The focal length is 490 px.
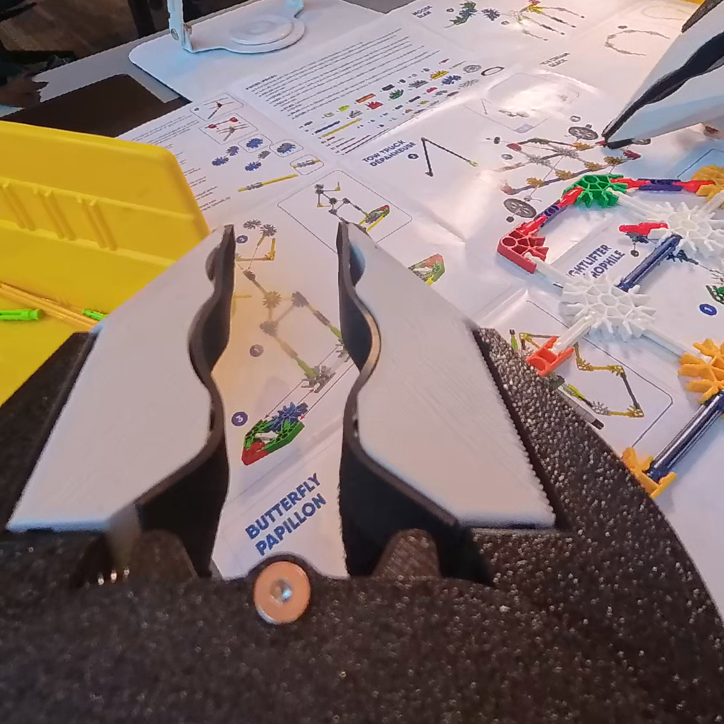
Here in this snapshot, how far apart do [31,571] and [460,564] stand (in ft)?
0.18

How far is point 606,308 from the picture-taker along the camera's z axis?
0.791 ft

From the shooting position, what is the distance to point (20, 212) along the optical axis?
7.57 inches

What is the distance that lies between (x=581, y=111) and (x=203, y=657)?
15.49 inches

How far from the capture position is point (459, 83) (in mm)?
366

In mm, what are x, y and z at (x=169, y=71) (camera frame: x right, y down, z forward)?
(-171, -260, 382)

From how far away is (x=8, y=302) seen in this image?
238mm

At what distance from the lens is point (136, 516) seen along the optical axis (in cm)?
6.4

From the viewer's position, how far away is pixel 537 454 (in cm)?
7.9

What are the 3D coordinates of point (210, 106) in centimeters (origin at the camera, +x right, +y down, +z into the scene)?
(-12.0, -20.4, 34.8)

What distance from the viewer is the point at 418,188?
0.29 metres

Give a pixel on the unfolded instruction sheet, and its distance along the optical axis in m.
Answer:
(419, 92), 0.359 m

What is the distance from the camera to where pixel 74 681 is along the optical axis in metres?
0.05
